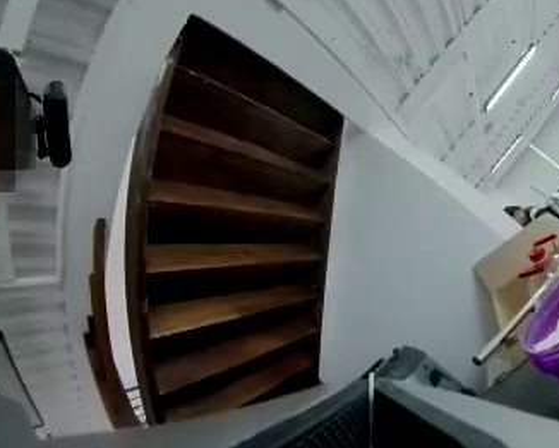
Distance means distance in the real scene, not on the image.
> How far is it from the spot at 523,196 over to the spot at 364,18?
Just about 4.95 metres.
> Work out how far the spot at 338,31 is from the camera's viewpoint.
I'd estimate 1.47 metres.
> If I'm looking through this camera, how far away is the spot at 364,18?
Roughly 1.46 metres.
